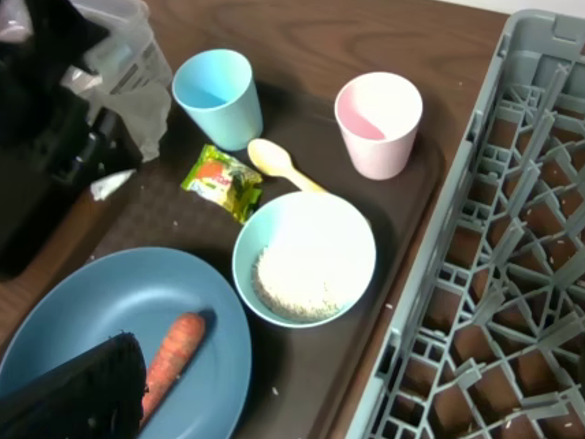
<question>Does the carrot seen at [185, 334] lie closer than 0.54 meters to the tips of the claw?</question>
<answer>yes</answer>
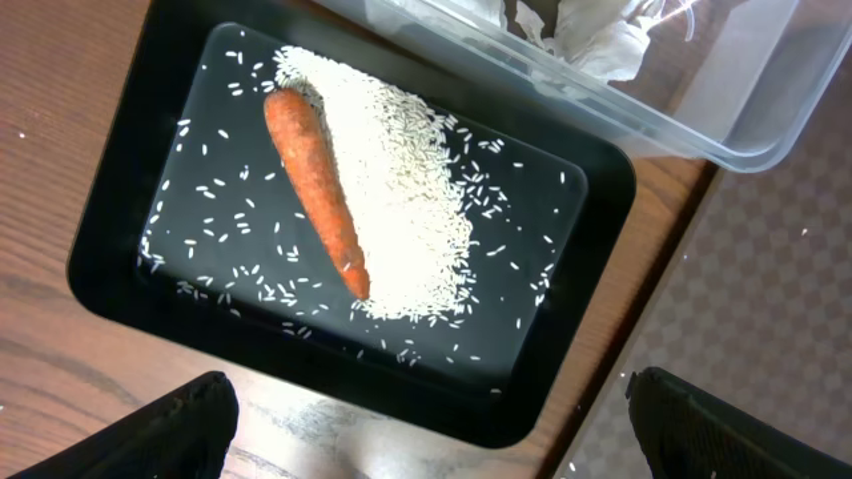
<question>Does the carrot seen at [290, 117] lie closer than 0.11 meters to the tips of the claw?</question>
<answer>no</answer>
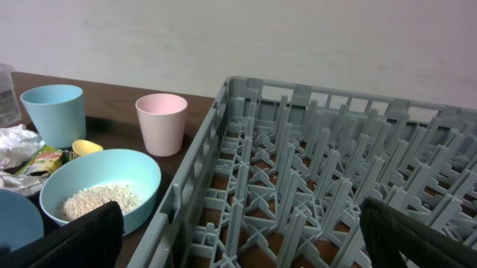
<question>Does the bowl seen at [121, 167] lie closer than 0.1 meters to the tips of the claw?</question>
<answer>no</answer>
